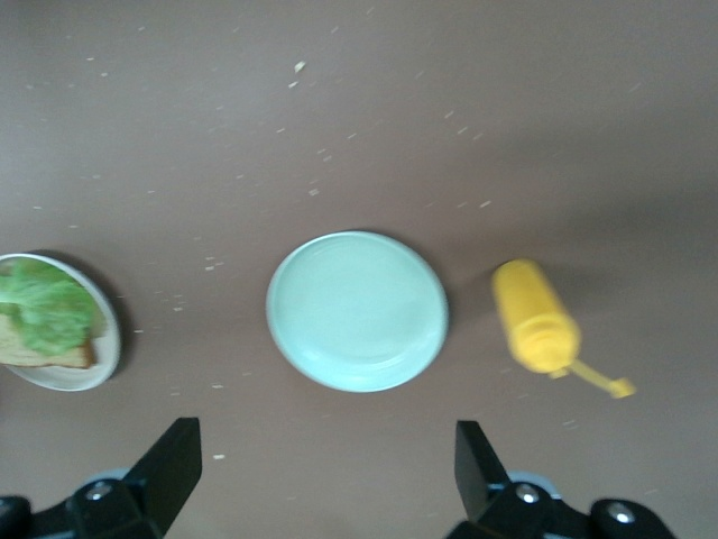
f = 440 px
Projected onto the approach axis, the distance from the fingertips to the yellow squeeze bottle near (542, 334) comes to 168 mm.
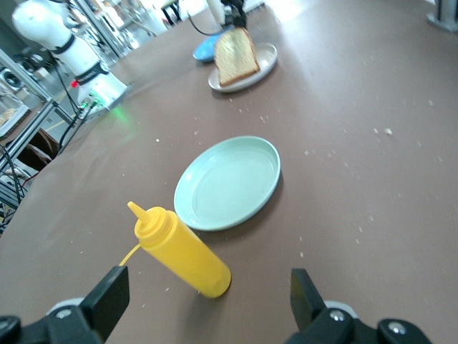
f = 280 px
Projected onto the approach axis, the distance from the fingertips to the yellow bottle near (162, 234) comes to 107 mm.
